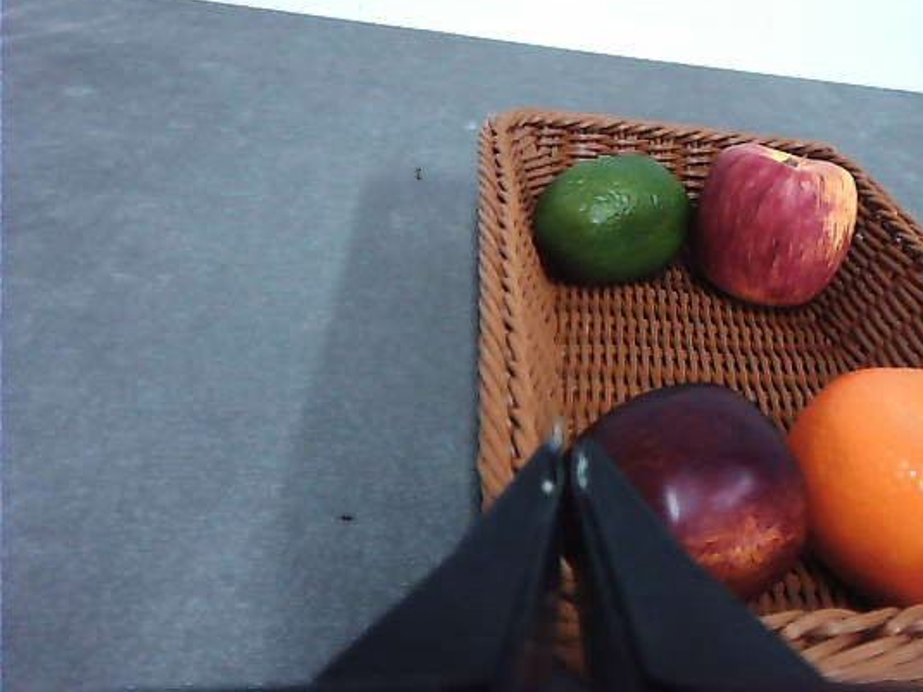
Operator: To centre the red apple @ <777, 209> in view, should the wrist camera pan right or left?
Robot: right
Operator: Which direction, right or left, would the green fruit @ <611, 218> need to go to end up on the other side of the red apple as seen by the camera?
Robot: right
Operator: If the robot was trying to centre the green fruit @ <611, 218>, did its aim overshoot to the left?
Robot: yes
